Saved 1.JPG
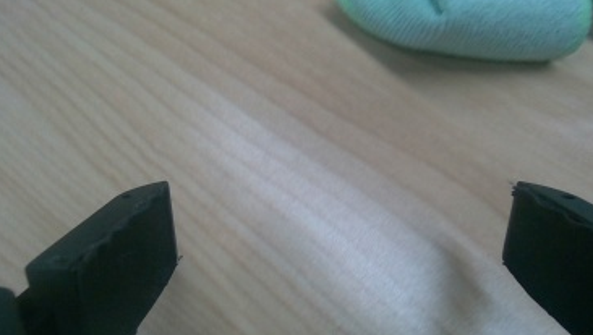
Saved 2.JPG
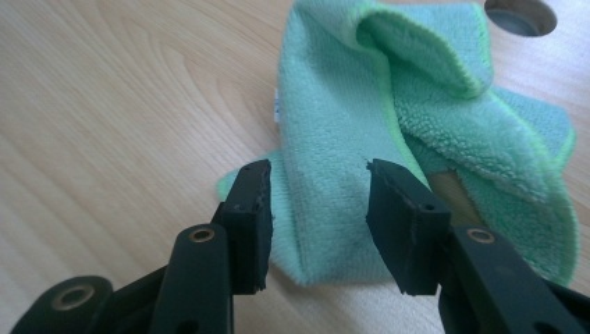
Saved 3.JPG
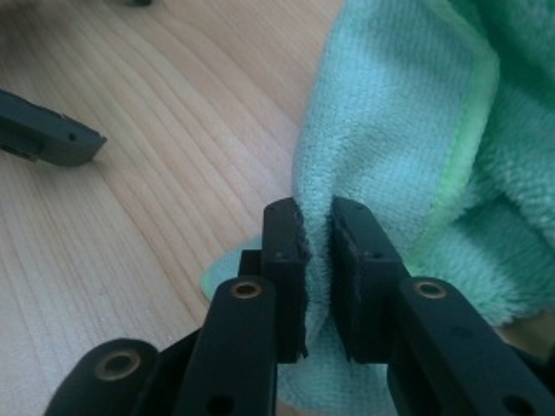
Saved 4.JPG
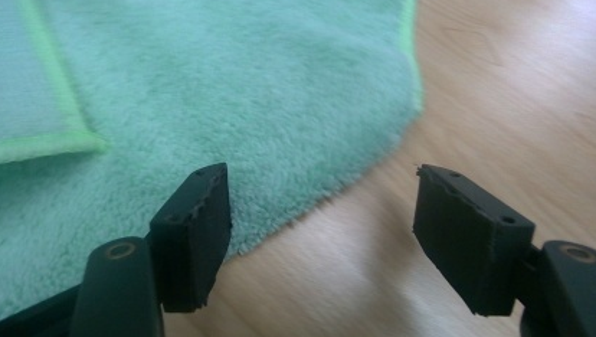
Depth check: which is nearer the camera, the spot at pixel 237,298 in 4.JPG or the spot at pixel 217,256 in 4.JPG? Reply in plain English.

From the camera's viewpoint, the closer of the spot at pixel 237,298 in 4.JPG and the spot at pixel 217,256 in 4.JPG is the spot at pixel 217,256 in 4.JPG.

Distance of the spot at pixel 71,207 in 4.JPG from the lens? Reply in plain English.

The spot at pixel 71,207 in 4.JPG sits 9.2 cm from the camera.

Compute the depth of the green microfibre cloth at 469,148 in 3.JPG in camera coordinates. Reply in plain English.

In camera coordinates, the green microfibre cloth at 469,148 in 3.JPG has a depth of 10.4 cm.

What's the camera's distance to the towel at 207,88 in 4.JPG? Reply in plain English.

Measured from the camera, the towel at 207,88 in 4.JPG is 11.6 cm away.

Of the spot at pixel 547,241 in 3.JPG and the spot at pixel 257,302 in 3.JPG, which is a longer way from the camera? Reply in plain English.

Of the spot at pixel 547,241 in 3.JPG and the spot at pixel 257,302 in 3.JPG, the more remote from the camera is the spot at pixel 547,241 in 3.JPG.

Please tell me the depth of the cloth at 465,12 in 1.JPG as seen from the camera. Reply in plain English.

The cloth at 465,12 in 1.JPG appears at a camera distance of 12.6 cm.

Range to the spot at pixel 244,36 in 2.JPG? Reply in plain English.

By my estimate, the spot at pixel 244,36 in 2.JPG is 20.6 cm from the camera.

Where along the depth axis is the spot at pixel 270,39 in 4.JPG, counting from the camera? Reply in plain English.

The distance between the lens and the spot at pixel 270,39 in 4.JPG is 12.9 cm.

